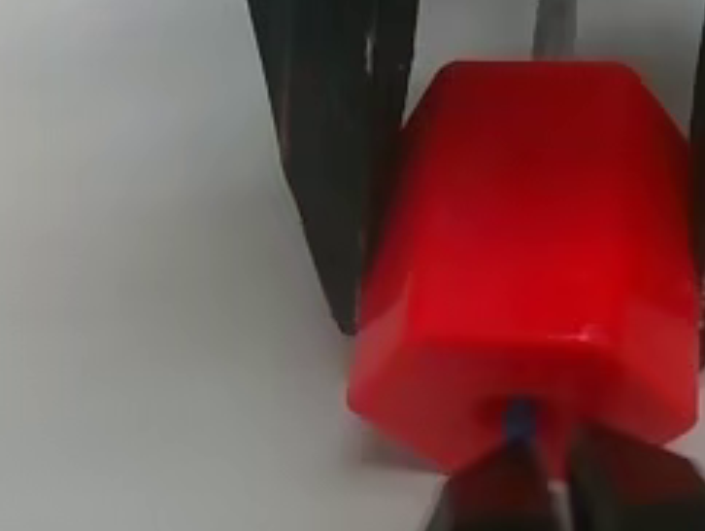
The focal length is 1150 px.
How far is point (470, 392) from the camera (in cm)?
9.5
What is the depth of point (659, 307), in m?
0.096
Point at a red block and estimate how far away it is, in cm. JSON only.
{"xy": [525, 290], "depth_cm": 9.1}
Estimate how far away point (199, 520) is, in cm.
11.2
